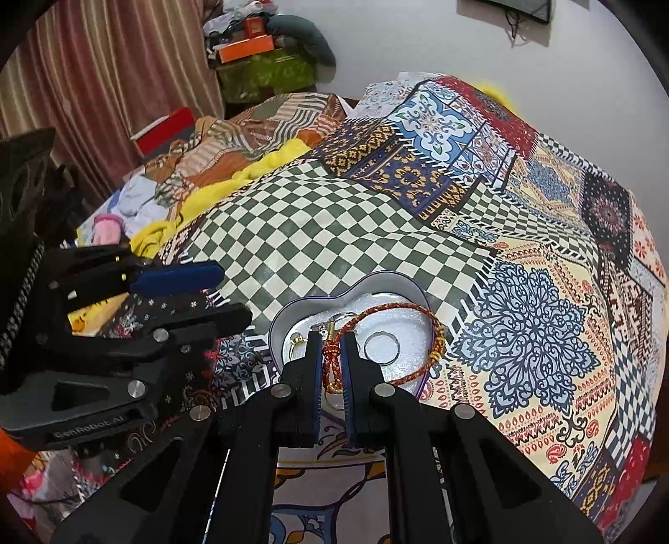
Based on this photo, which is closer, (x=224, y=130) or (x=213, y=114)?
(x=224, y=130)

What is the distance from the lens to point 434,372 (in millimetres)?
151

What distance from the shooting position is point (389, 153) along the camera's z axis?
31.3 cm

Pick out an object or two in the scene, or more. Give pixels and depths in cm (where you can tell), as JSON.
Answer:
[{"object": "silver ring", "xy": [380, 345]}, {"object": "patchwork bedspread", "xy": [343, 234], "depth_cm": 22.0}, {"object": "heart-shaped tin", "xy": [376, 281], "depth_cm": 16.4}, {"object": "curtain", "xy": [104, 83]}]

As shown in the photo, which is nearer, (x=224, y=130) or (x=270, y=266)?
(x=270, y=266)

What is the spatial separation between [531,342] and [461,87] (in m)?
0.515

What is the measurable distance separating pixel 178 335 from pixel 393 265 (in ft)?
0.523

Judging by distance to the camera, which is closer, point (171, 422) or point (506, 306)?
point (171, 422)

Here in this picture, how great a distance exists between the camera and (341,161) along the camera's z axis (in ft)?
0.964

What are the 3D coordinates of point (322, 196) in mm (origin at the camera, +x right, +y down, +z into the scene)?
(-4, -78, 242)

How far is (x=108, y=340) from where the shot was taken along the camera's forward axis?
7.6 cm

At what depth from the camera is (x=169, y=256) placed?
26.7 cm

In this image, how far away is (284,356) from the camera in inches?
5.95

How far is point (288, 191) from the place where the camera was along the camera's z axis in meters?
0.249

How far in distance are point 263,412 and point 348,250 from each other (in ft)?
0.514

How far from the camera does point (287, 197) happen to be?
24.4cm

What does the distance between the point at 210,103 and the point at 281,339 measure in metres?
1.729

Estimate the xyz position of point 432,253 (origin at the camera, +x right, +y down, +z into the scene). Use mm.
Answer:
(87, -19, 198)
